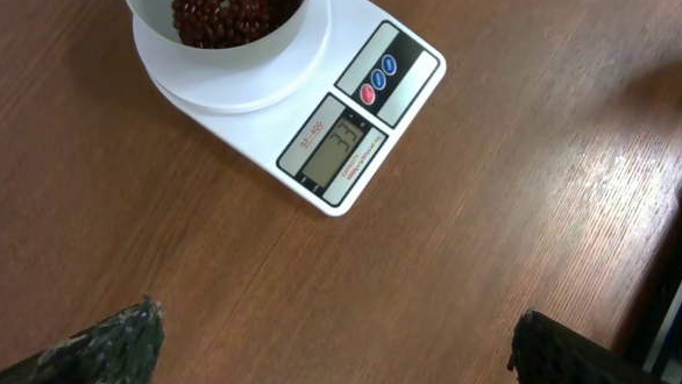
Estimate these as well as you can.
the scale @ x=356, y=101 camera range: 0.284 metres
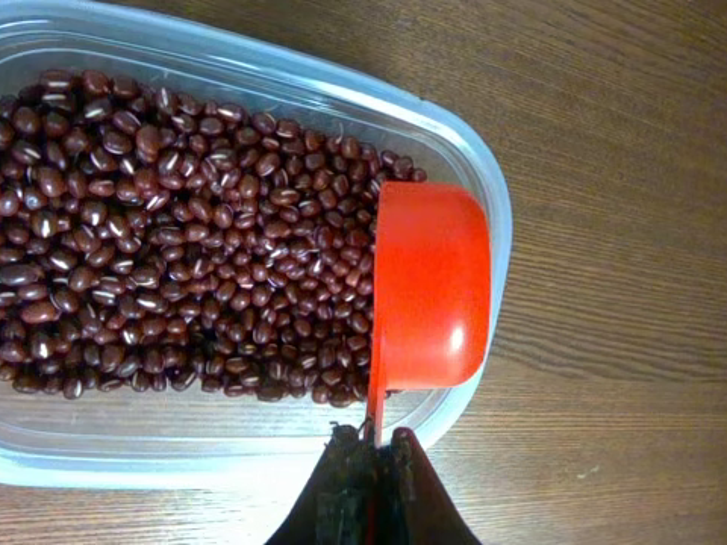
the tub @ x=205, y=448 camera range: 0.214 metres
